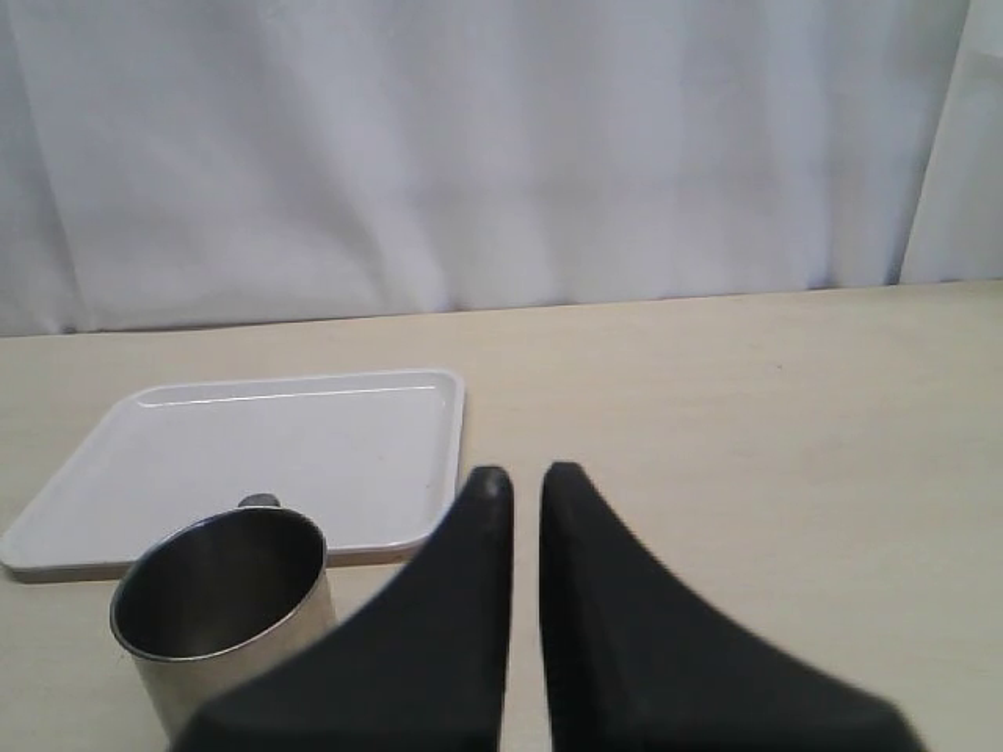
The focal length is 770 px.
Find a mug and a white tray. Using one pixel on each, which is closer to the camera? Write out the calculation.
Mug: pixel (228, 596), depth ≈ 35.8 cm
White tray: pixel (356, 450), depth ≈ 53.9 cm
Comparison: 35.8 < 53.9
Closer to the camera: mug
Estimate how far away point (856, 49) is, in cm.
61.5
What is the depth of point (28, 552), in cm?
46.4
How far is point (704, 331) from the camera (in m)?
0.670
